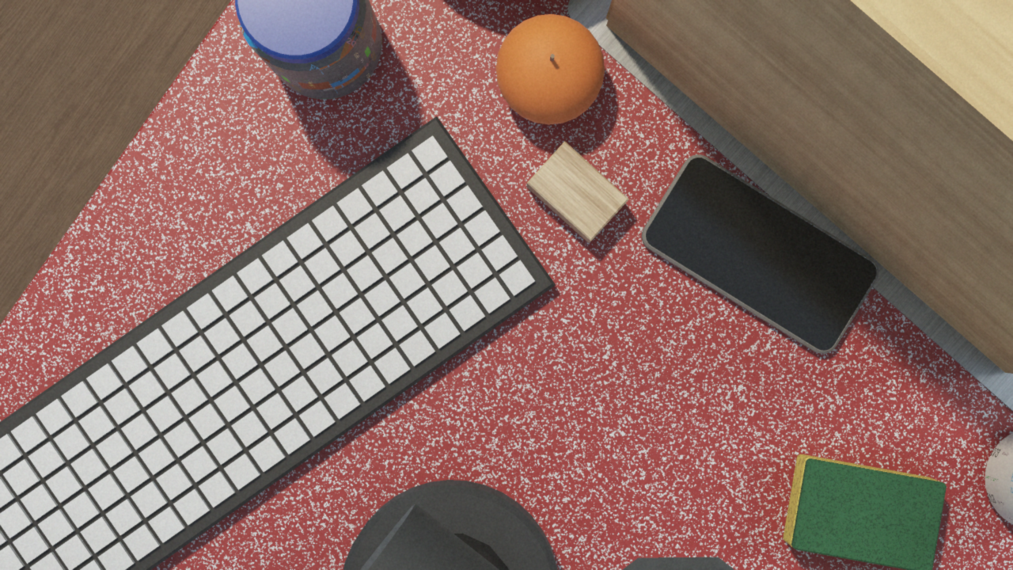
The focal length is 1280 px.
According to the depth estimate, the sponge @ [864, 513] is 78 cm from the camera.
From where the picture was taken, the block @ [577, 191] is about 79 cm away.
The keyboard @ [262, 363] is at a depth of 80 cm.
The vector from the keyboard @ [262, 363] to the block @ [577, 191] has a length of 22 cm.
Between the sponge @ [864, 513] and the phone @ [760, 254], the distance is 17 cm.
